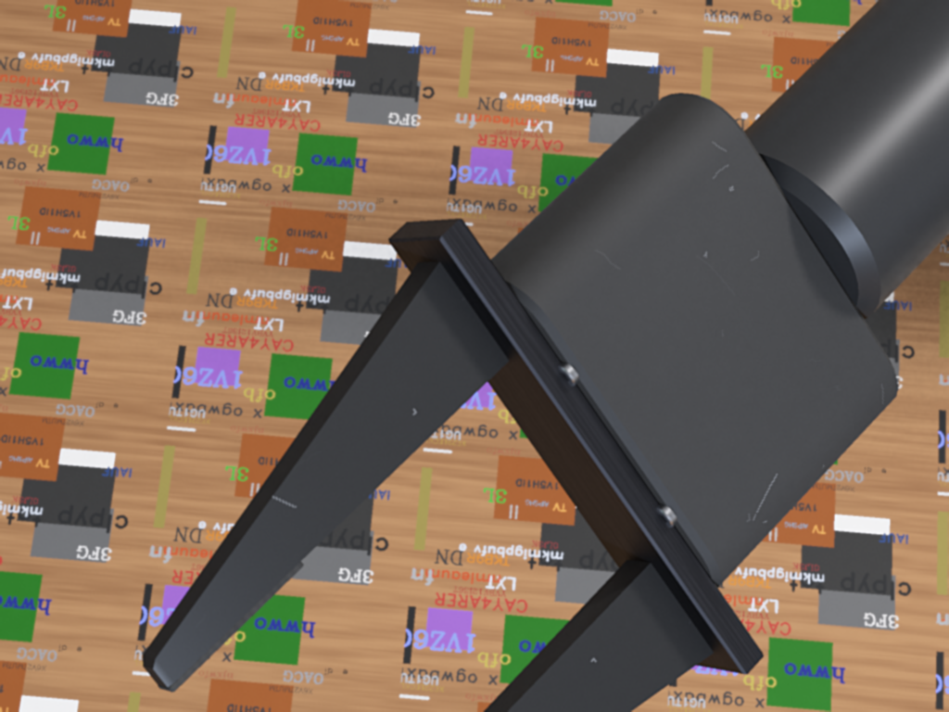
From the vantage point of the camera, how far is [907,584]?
164.4cm

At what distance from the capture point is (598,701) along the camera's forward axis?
0.501m

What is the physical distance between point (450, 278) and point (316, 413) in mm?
34

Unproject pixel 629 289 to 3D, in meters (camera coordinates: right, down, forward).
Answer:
(0.028, -0.012, 0.493)

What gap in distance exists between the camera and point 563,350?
487 millimetres

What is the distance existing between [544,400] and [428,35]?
4.353 ft

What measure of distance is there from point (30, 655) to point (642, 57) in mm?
562

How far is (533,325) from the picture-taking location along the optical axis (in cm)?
48.5

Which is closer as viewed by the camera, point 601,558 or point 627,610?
point 627,610

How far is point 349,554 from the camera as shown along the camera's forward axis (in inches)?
64.67

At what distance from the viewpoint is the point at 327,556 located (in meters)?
1.642

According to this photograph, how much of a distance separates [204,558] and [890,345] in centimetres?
45.0

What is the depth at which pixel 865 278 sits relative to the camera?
515mm

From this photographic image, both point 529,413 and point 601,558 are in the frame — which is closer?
point 529,413

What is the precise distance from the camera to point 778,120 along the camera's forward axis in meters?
0.521

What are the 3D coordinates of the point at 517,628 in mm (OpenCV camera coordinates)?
(26, 163, 1626)

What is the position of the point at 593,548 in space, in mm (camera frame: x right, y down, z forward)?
(72, 117, 1648)

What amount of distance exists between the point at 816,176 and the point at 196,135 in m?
1.281

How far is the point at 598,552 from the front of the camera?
164.7 centimetres

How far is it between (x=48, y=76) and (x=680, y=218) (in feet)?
4.355

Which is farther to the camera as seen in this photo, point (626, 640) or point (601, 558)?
point (601, 558)
